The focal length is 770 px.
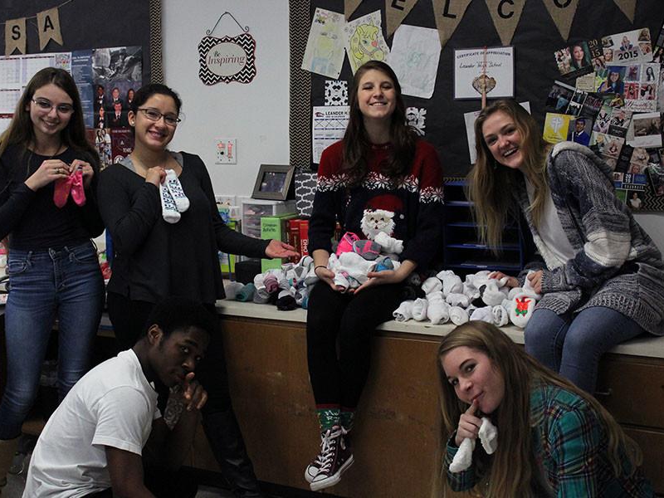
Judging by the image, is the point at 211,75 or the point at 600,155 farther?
the point at 211,75

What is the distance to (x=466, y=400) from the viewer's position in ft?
5.43

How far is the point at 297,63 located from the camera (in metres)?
3.04

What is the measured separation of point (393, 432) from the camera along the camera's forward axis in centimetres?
238

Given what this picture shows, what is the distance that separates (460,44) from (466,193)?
576mm

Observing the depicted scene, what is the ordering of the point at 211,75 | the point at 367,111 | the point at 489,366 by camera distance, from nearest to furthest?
the point at 489,366, the point at 367,111, the point at 211,75

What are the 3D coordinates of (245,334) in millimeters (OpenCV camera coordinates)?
(-289, 283, 2573)

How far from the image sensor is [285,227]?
2.96 m

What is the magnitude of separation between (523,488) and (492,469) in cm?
7

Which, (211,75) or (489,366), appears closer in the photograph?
(489,366)

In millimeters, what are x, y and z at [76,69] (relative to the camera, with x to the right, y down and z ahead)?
(-1167, -821, 3527)

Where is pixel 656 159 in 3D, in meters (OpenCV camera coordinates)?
(1.06, -0.29, 2.53)

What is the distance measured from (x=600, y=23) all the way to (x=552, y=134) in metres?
0.39

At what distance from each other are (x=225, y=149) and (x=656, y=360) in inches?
74.8

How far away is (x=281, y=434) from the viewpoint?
2564mm

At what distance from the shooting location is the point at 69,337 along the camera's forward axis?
2509mm

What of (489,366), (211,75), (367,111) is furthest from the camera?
(211,75)

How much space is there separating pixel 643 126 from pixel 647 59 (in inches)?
8.4

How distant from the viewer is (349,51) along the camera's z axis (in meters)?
2.93

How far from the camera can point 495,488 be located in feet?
5.46

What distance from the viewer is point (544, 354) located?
2117mm

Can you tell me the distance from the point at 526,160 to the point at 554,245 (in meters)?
0.28

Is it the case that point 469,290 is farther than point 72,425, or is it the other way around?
point 469,290
